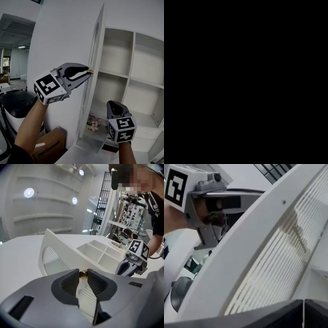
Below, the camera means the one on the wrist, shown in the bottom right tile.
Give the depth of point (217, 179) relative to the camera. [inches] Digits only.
8.6
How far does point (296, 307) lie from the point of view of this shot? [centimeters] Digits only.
8.4
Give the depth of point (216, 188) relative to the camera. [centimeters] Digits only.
21.3
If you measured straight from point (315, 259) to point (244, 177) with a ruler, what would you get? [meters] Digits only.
1.790
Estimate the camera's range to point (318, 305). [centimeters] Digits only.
7.1
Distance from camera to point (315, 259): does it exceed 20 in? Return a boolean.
False
